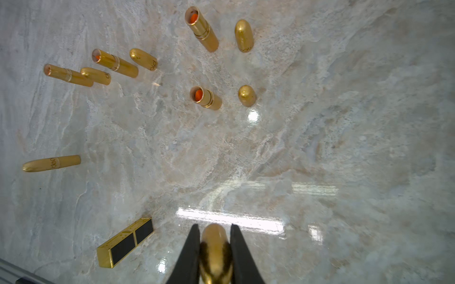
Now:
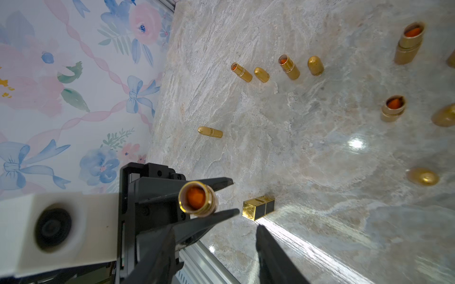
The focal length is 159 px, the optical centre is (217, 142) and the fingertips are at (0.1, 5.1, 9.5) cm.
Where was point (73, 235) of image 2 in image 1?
out of view
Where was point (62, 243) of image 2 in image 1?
out of view
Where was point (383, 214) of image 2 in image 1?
[232, 198]
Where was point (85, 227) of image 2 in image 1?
out of view
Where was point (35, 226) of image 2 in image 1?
out of view
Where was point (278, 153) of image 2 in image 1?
[142, 165]
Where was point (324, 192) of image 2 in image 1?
[188, 193]
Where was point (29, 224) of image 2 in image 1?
out of view
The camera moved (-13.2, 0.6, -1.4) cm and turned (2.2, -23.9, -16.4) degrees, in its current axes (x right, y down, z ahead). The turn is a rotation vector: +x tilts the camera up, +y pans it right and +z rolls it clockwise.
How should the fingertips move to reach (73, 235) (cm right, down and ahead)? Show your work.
Same point in image 1: out of view, so can't triangulate
Depth ≈ 9.6 cm
Right of the camera ≈ -8.7 cm
Down from the camera ≈ 5.3 cm
From the fingertips = (right, down, depth) - fingertips = (-8.7, 5.3, 9.6) - (0.1, 5.1, 9.5) = (-8.8, 0.2, 0.1) cm
Between the fingers? no
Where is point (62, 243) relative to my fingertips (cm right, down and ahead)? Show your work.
Same point in image 1: out of view, so can't triangulate
Depth ≈ 9.0 cm
Right of the camera ≈ -8.8 cm
Down from the camera ≈ 5.4 cm
From the fingertips = (right, down, depth) - fingertips = (-8.8, 5.4, 9.0) - (0.1, 5.1, 9.5) = (-8.9, 0.3, -0.5) cm
Between the fingers? no
